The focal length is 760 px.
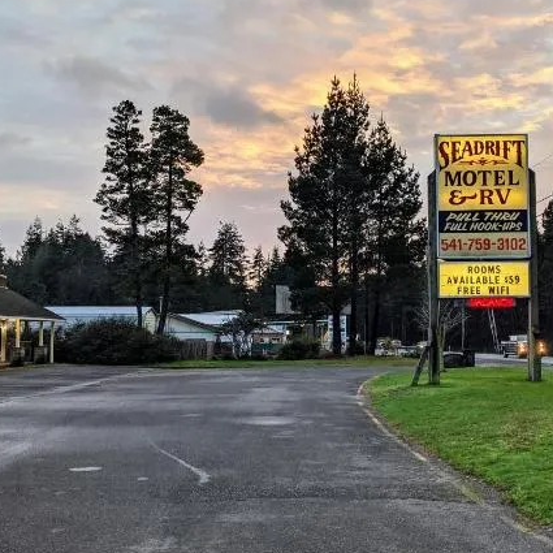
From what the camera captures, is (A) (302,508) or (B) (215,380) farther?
(B) (215,380)

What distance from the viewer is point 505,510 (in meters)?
7.48

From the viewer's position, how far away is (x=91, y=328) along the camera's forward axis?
51.1 metres

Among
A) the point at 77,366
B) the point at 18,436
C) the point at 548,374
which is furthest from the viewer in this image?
the point at 77,366

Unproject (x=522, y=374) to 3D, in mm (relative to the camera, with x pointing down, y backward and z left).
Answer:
(3137, -24261, -7904)

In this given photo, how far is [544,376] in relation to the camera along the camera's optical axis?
23.7 meters

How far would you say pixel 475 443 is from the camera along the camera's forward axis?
11.3 meters

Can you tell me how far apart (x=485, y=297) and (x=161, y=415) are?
1015cm

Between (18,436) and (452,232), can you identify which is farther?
(452,232)

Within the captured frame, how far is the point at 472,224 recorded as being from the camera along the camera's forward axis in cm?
2154

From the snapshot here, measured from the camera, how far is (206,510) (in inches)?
288

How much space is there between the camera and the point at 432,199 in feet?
72.3

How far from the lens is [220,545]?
6.05m

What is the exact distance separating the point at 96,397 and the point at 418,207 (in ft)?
141

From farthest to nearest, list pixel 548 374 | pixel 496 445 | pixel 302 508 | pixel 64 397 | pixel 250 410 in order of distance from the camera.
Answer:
pixel 548 374 > pixel 64 397 > pixel 250 410 > pixel 496 445 > pixel 302 508

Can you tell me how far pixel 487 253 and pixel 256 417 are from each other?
30.1 feet

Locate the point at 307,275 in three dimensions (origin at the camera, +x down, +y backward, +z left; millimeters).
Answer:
(-96, -58322, -2406)

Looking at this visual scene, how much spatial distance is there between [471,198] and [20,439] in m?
14.2

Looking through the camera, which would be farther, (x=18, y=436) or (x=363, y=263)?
(x=363, y=263)

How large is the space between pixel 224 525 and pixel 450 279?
52.5 ft

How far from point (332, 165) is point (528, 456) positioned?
49.9 metres

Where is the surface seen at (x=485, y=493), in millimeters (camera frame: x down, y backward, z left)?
(2396, -8296, -2310)

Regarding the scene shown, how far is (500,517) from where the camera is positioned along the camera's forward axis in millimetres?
7173
